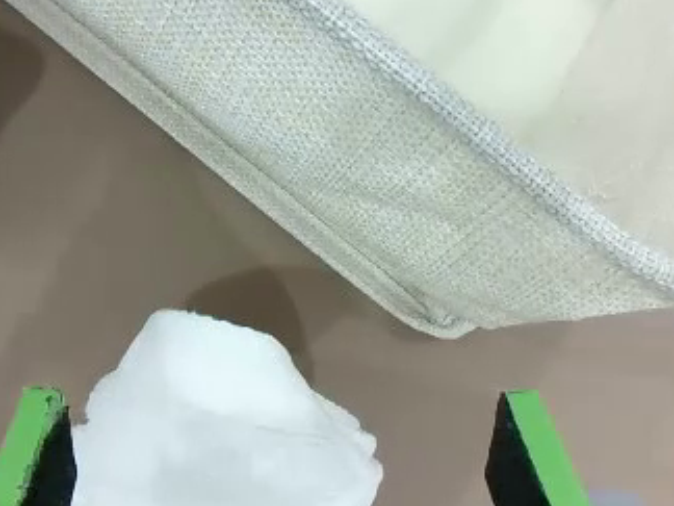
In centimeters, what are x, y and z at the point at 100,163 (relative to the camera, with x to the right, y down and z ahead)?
(-7.9, -2.9, 24.3)

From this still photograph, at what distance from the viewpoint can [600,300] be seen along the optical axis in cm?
16.0

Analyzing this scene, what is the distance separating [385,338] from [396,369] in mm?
12

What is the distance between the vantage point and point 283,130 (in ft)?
0.580

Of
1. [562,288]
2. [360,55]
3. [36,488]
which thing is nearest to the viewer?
[36,488]

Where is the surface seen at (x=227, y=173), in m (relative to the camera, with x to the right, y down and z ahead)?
(-0.036, -0.026, 0.250)

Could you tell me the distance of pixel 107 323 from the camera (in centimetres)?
24.2

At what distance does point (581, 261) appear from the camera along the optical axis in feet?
0.488

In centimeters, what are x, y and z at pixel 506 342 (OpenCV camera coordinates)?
(6.3, 3.3, 27.4)

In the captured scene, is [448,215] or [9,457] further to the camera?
[448,215]

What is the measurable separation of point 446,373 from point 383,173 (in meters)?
0.122

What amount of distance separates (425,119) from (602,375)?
18.4 centimetres

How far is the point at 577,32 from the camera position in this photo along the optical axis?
286mm

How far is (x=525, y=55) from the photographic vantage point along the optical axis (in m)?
0.280

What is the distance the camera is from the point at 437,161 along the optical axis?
150mm

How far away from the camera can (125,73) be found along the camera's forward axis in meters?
0.231

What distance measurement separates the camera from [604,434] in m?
0.284

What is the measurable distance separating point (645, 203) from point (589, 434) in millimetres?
126

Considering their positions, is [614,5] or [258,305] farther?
[614,5]

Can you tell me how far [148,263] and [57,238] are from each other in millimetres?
32

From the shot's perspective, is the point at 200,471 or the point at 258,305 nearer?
the point at 200,471

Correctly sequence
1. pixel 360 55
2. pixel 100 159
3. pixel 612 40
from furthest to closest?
pixel 612 40, pixel 100 159, pixel 360 55

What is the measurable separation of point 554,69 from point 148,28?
6.78 inches
